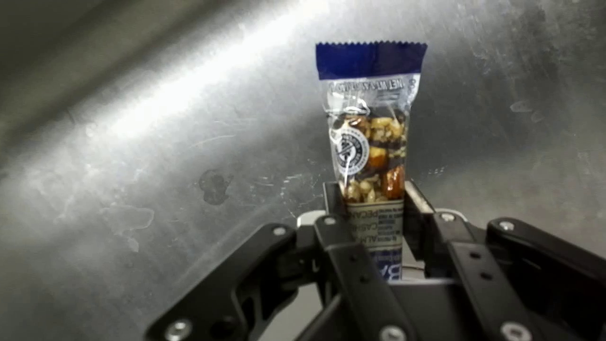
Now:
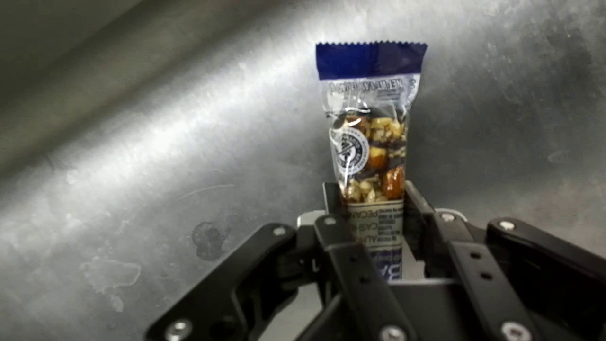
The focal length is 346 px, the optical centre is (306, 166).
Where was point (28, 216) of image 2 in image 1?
[52, 166]
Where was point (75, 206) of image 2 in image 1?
[94, 156]
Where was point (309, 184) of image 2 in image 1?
[302, 134]
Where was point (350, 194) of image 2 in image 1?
moved
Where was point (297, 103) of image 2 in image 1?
[291, 60]
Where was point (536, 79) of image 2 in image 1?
[502, 37]
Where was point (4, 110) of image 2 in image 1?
[29, 68]
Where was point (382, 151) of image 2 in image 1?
moved
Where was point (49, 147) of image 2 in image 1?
[69, 102]
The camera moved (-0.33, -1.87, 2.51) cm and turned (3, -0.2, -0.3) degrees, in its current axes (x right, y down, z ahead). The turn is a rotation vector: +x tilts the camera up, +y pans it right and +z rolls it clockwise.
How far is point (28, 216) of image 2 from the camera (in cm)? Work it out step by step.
Match in image 1: (52, 166)
Lens distortion: small
With the camera's turn undone = (52, 166) rotated by (-3, 0.2, 0.3) degrees = (53, 183)
Shift in y = 183 - 216 = -33 px
Pixels from centre = 183 - 166 = 17 px
Depth = (focal length * move down - pixels from centre * move ahead) / shift = (346 * (-1.87) - 17 * 2.51) / (-33) = (-647.02 - 42.67) / (-33) = -689.69 / (-33) = 20.9 cm
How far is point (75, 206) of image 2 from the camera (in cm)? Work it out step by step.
Match in image 1: (94, 156)
Lens distortion: small
With the camera's turn undone = (94, 156) rotated by (-3, 0.2, 0.3) degrees = (96, 173)
Shift in y = 173 - 206 = -33 px
Pixels from centre = 173 - 166 = 7 px
Depth = (focal length * move down - pixels from centre * move ahead) / shift = (346 * (-1.87) - 7 * 2.51) / (-33) = (-647.02 - 17.57) / (-33) = -664.59 / (-33) = 20.1 cm
